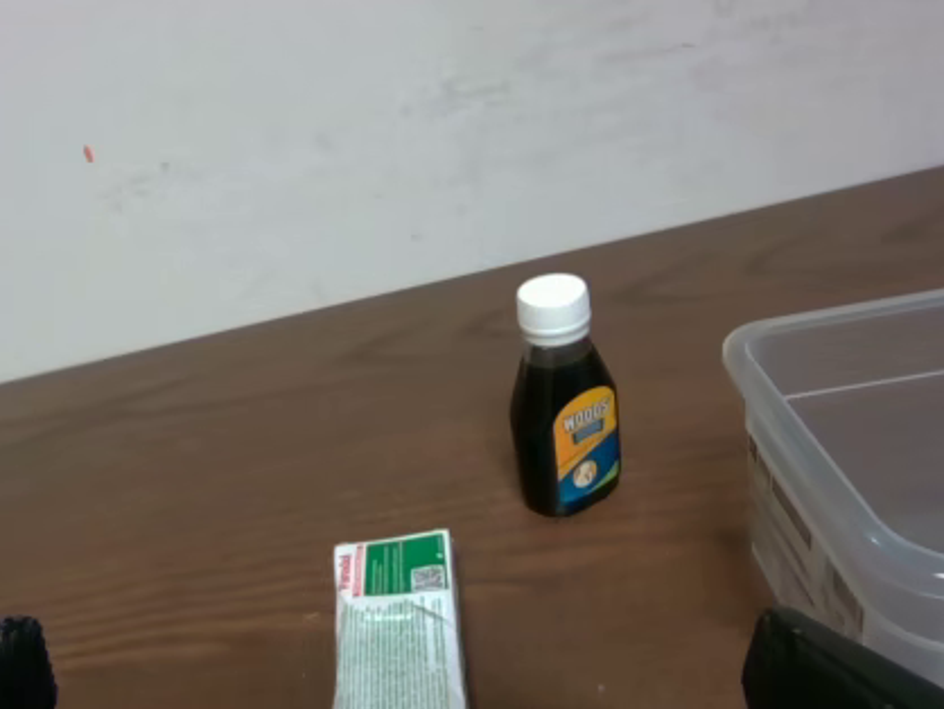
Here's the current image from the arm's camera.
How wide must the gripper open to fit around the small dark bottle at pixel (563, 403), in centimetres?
Approx. 4.5 centimetres.
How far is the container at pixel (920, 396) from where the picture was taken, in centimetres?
Approx. 28.0 centimetres.
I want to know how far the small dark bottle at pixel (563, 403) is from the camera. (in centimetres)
Approx. 31.8 centimetres.
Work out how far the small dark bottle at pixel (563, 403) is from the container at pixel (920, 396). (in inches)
Approx. 5.3 inches.
